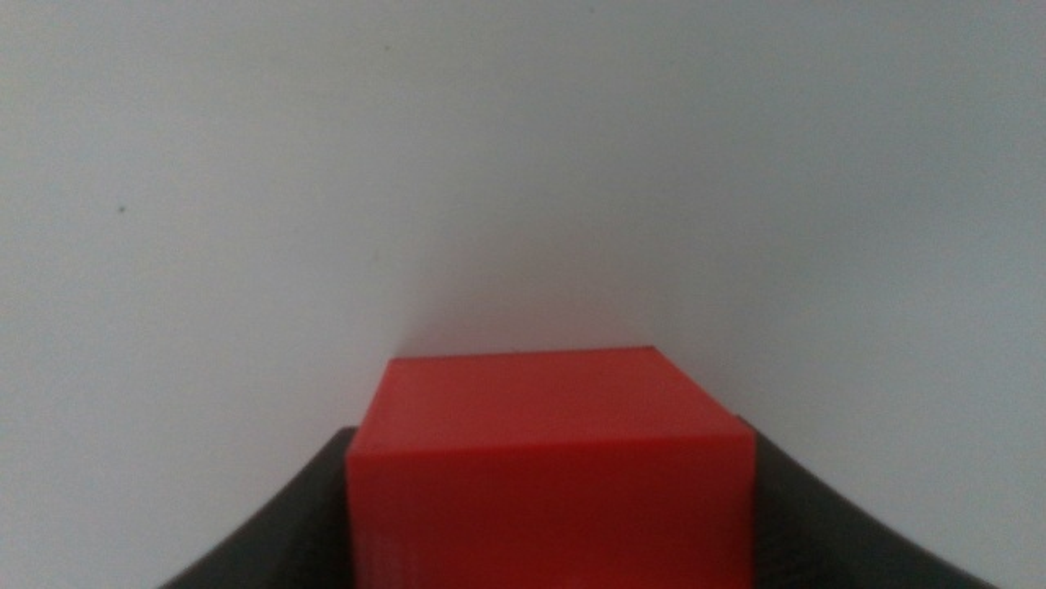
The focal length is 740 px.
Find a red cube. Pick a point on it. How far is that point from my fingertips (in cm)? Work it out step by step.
Where the fingertips would meet: at (547, 488), depth ~ 11.9 cm
Red cube: at (553, 465), depth ~ 9.2 cm
Ahead = object depth - fingertip depth = 9.2 - 11.9 = -2.7 cm
Right of the fingertips ~ 0.0 cm
Down from the fingertips ~ -1.0 cm
Total distance = sqrt(ahead**2 + right**2 + down**2) = sqrt((-2.7)**2 + 0.0**2 + (-1.0)**2) = 2.9 cm
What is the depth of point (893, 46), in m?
0.149
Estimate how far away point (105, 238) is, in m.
0.133
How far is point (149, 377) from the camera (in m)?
0.136
